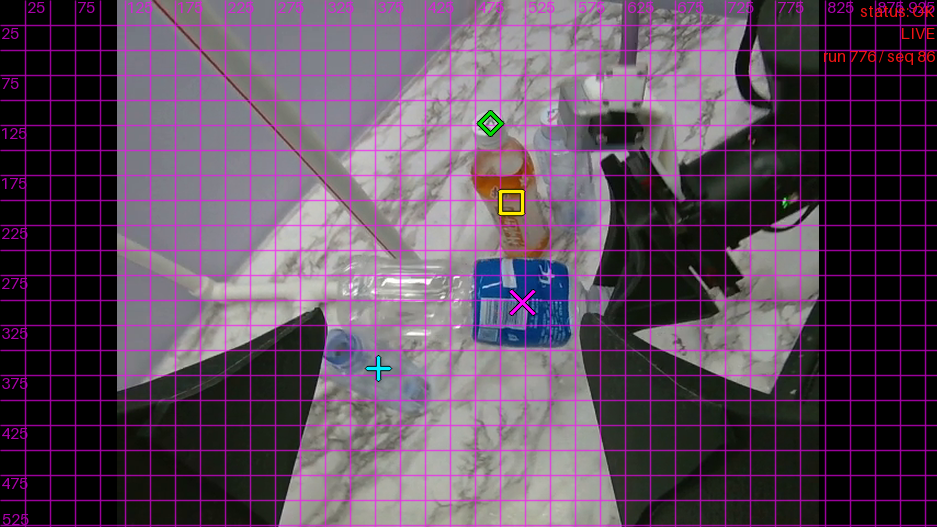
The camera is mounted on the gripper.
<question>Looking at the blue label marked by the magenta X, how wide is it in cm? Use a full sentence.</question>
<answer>The blue label marked by the magenta X is roughly 6.7 cm across.</answer>
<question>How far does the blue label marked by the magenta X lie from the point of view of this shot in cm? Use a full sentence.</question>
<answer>Judging by eye, the blue label marked by the magenta X is 30.0 cm from the camera.</answer>
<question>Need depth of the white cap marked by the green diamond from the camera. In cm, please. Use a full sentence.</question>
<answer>In this image, the depth of the white cap marked by the green diamond is roughly 38.2 cm.</answer>
